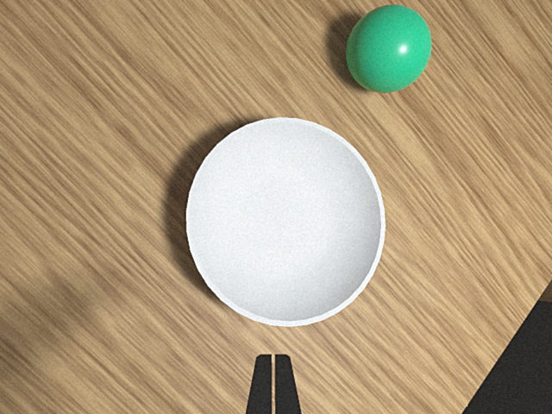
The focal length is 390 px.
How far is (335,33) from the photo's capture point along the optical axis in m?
0.291

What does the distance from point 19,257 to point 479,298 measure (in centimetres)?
31.9

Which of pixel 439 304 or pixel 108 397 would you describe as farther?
pixel 439 304

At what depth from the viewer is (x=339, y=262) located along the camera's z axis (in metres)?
0.258

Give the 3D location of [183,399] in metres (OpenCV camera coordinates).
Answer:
(-0.056, 0.117, 0.235)

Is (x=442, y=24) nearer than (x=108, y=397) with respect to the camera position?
No

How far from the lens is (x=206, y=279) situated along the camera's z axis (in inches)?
8.45

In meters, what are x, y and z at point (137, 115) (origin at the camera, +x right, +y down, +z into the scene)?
(-0.088, -0.058, 0.244)

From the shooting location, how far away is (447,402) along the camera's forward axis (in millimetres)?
286

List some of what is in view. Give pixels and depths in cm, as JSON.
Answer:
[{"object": "ball", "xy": [388, 48], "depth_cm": 24.2}, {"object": "bowl", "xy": [285, 222], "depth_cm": 26.1}]

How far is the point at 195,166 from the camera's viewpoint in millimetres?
251

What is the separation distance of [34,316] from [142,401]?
0.259 ft

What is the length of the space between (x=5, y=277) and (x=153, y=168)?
4.00 inches

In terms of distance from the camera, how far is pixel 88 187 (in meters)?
0.232

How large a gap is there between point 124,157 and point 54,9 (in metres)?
0.100

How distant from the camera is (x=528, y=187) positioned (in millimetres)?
328

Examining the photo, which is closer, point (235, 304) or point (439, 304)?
point (235, 304)

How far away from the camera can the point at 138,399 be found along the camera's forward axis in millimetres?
228
